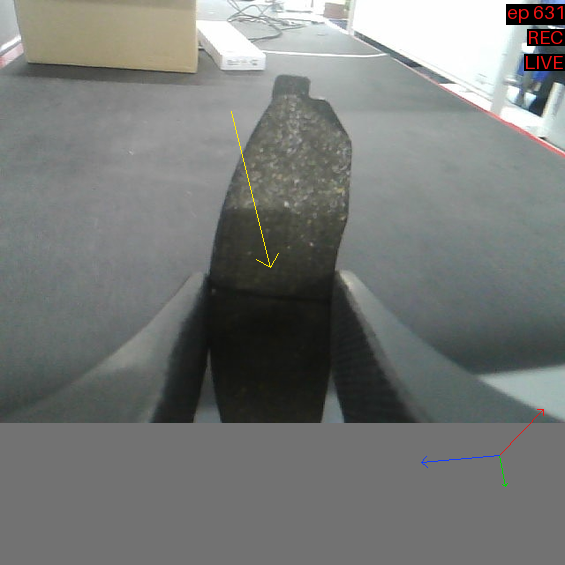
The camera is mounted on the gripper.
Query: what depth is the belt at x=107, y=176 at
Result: 680mm
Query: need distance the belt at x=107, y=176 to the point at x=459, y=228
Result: 537mm
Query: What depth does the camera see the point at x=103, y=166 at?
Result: 706mm
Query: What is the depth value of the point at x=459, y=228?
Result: 637mm
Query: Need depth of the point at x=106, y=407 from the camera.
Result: 74mm
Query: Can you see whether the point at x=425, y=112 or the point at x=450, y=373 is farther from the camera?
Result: The point at x=425, y=112
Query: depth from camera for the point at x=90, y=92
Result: 1016mm
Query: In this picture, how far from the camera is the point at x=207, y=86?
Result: 1138mm
